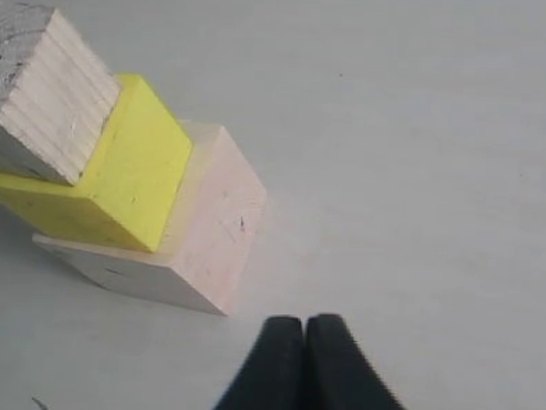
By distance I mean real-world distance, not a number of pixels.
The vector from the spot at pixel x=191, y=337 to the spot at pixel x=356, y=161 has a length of 14.1 centimeters.
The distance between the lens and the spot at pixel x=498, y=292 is 35.3 centimeters.
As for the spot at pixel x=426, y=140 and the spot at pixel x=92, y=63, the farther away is the spot at pixel x=426, y=140.
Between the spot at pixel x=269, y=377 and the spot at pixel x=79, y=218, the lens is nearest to the spot at pixel x=269, y=377.
